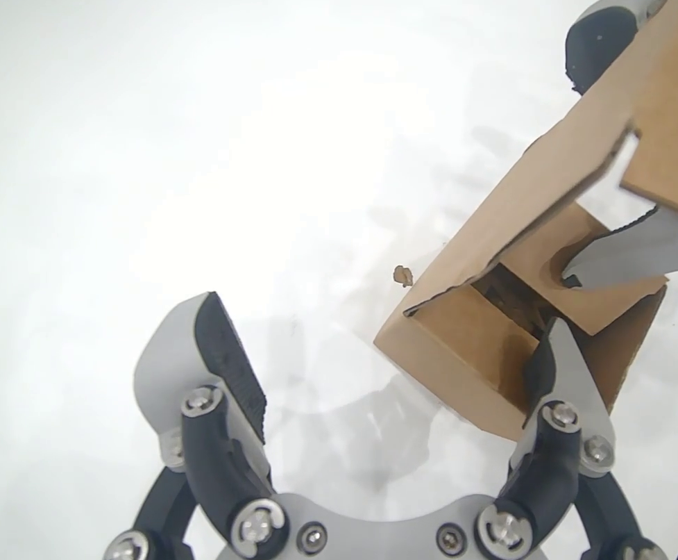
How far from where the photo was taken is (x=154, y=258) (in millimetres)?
190

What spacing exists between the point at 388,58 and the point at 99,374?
0.864 feet

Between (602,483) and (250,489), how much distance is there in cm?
7.9

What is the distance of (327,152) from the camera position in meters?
0.214

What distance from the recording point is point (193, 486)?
0.065 m

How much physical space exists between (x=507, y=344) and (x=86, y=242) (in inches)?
8.54

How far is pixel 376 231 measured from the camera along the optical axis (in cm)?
20.0

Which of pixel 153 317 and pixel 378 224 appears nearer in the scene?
pixel 153 317

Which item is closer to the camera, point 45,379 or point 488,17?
point 45,379

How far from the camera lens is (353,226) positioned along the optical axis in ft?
0.658

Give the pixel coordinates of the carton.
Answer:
(569,145)

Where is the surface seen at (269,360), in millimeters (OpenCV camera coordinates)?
(-36, 42, 176)

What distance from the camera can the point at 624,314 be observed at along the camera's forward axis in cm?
13.0

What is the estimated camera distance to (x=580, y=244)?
0.121m

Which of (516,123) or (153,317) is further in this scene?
(516,123)

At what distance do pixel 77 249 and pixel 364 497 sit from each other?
0.199 metres

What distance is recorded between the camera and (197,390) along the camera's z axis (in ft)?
0.269

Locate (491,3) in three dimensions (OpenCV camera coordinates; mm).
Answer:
(124, -229, 265)
